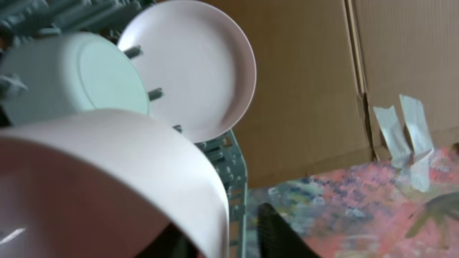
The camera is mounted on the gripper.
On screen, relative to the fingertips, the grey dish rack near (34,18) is higher.
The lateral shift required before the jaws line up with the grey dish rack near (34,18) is 16.4cm left.
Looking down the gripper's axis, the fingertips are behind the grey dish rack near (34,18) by 14.4cm.
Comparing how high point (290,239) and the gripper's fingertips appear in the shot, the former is lower.
